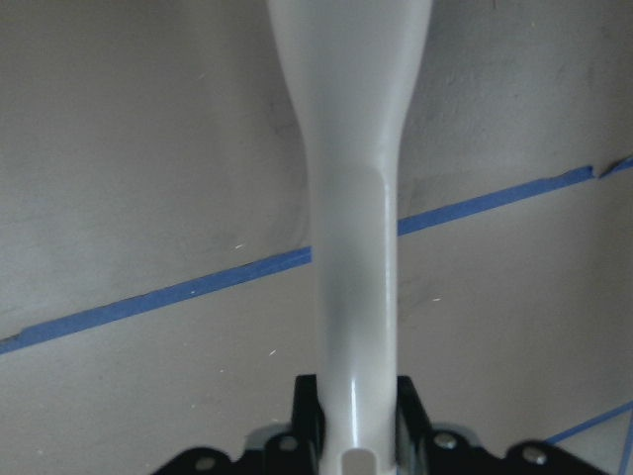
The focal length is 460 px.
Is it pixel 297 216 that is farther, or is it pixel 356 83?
pixel 297 216

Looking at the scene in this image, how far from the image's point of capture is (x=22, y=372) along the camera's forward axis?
0.726 ft

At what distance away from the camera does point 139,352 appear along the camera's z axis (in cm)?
23.6

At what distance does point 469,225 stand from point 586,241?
9.8 cm

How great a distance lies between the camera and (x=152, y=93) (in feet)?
0.628

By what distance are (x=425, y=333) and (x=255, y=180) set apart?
15.2 cm

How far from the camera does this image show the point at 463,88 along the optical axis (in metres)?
0.235

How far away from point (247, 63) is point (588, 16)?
0.183m

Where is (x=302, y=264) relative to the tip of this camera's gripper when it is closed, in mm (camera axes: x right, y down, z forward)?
(-21, -44, 86)

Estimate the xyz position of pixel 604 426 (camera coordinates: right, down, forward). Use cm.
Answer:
(25.6, 16.7, 40.7)

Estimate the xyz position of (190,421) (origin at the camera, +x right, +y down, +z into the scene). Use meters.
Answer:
(-0.073, 0.104, 0.263)

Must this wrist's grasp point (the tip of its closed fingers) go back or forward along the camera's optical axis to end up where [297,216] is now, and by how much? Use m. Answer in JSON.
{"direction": "forward", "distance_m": 0.073}

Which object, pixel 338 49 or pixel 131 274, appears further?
pixel 131 274

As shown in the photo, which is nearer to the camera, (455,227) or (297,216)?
(297,216)

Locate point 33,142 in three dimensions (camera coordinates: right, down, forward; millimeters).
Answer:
(-115, -39, 185)

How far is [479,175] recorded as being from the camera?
25.9 centimetres

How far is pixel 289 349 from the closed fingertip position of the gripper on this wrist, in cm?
10.9

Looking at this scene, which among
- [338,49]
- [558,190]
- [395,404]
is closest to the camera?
[338,49]

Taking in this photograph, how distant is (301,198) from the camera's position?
23.1 cm

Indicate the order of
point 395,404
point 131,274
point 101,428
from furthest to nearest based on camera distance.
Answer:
point 101,428, point 131,274, point 395,404

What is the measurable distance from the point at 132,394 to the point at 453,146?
0.217m

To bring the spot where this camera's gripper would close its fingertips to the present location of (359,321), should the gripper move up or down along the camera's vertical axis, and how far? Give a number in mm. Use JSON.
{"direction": "up", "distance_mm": 36}

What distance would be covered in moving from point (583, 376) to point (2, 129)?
41.4 cm

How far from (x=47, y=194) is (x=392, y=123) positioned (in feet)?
0.508

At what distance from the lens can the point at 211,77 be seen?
0.196 metres

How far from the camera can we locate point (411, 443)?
0.123 m

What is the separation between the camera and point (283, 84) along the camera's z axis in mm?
207
